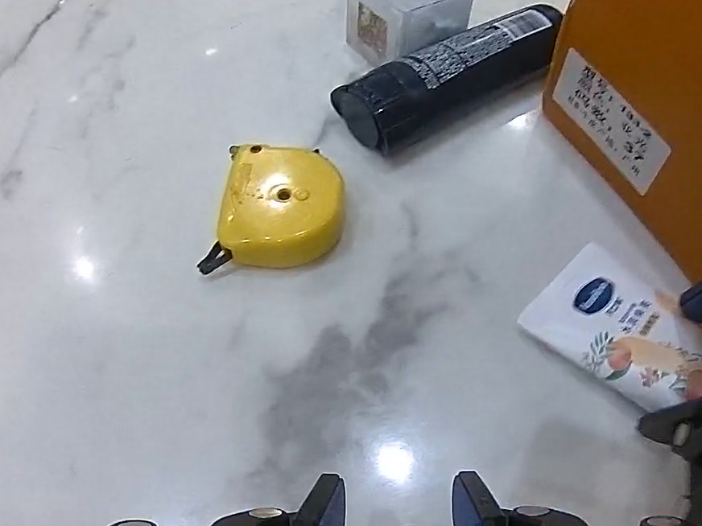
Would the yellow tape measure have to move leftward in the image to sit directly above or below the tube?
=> no
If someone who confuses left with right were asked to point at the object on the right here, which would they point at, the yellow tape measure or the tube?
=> the yellow tape measure
